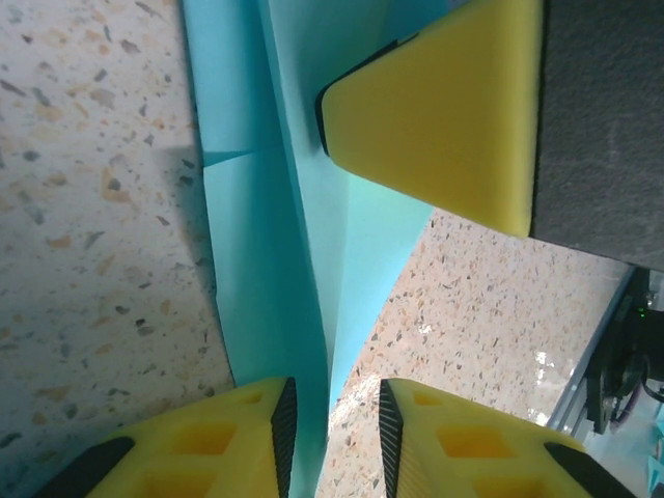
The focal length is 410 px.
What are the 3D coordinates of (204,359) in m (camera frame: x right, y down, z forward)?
(-0.026, 0.023, 0.083)

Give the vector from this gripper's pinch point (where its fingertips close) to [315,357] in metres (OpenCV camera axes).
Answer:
(-0.005, -0.007, 0.007)

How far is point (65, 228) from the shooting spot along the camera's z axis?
0.209 feet

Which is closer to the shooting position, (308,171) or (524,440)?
(524,440)

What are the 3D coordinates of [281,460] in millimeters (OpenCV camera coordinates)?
(-9, 40, 75)

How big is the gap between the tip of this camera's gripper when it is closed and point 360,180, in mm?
54

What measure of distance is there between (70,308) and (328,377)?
6.0 centimetres

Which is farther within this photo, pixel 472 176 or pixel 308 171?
pixel 308 171

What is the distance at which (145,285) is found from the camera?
0.073m

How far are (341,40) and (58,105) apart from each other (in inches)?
2.36

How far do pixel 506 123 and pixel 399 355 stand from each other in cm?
9.2

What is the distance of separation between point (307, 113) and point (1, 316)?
65 millimetres

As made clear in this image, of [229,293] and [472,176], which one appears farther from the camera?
[229,293]

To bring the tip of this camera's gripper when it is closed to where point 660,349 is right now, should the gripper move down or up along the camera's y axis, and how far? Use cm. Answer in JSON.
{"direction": "down", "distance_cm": 5.2}

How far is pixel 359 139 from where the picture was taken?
0.073 meters

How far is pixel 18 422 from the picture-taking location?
0.062m

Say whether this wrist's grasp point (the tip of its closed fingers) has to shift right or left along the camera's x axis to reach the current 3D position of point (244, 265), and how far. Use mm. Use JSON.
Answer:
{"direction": "left", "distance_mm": 20}

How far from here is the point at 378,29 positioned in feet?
0.330

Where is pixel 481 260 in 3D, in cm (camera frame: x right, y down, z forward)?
(6.3, 0.5, 16.8)

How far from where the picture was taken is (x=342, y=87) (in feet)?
0.233

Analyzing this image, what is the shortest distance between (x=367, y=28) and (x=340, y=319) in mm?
74

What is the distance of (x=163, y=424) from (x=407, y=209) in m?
0.086

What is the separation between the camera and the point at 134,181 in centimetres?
7.0

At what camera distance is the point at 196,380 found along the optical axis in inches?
3.24

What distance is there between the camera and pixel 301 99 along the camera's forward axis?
8.5 cm
